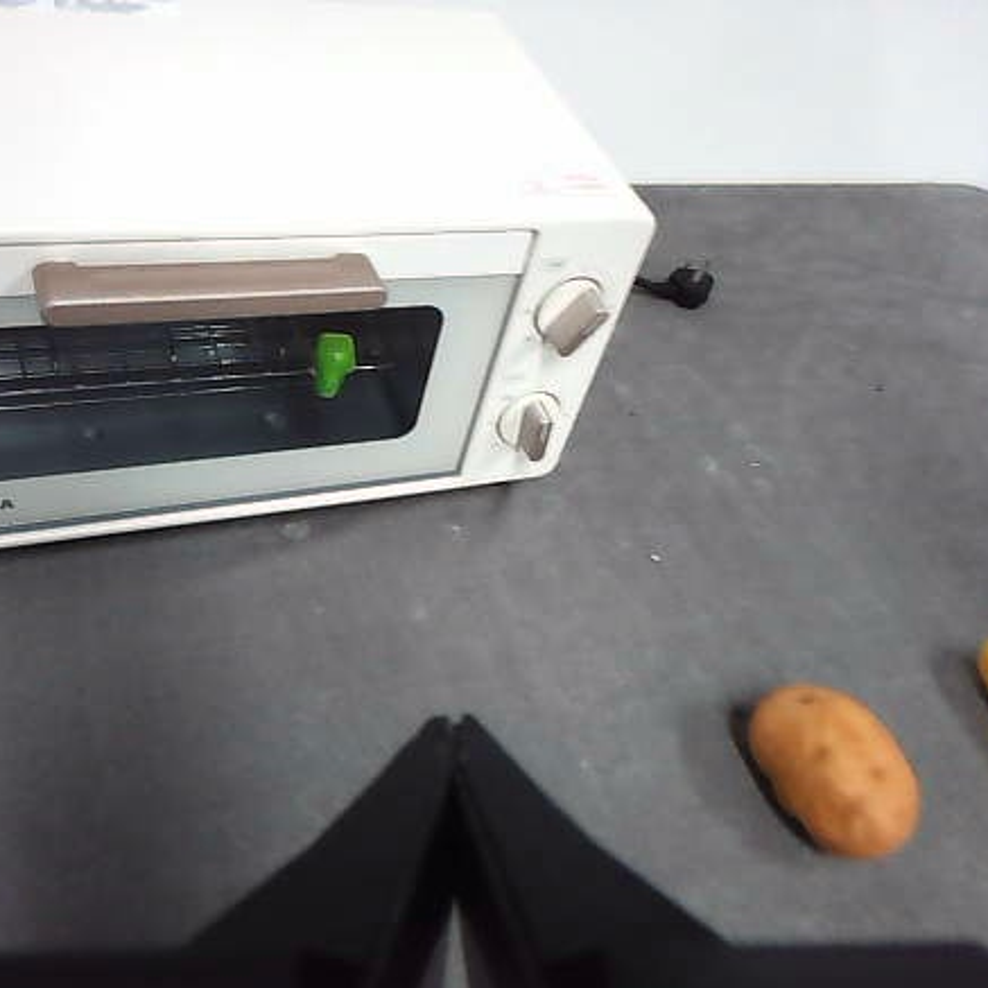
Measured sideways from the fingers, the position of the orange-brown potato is 18.2 cm to the right.
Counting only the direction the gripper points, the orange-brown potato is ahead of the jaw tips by 31.5 cm.
